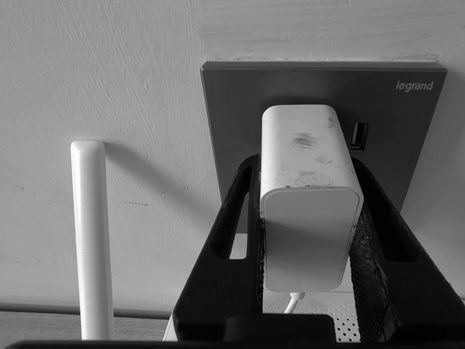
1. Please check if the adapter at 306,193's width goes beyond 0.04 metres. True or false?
false
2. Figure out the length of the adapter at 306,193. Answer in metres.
I make the adapter at 306,193 about 0.070 metres.
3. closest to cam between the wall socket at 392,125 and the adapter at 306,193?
The adapter is in front.
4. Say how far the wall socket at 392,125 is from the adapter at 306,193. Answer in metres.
~0.057 metres
